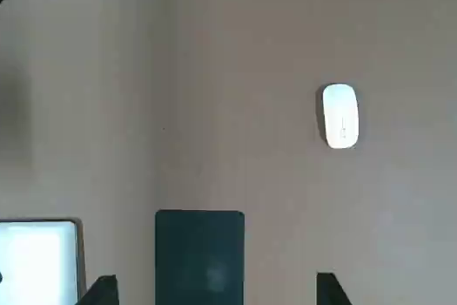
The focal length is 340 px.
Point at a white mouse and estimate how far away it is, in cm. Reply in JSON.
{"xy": [339, 95], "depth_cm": 58.5}
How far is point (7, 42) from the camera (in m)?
0.61
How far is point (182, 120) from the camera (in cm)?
60.7
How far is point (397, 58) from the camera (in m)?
0.59
